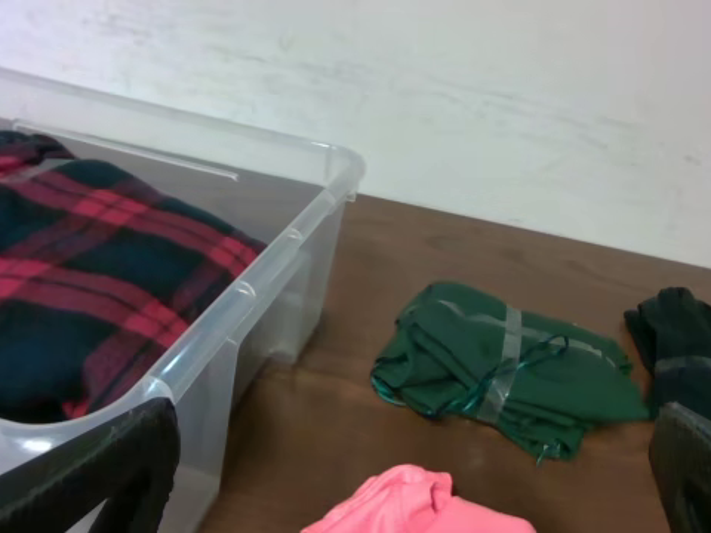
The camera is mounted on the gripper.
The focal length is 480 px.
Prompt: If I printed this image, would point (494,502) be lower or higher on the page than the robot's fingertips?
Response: lower

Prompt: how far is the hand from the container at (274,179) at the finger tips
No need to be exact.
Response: 0.30m

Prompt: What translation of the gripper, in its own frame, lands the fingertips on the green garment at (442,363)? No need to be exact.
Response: 0.02m to the right; 0.12m down; 0.19m forward

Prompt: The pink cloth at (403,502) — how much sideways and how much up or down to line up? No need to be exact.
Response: 0.01m to the left; 0.13m down

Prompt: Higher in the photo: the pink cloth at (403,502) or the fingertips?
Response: the fingertips

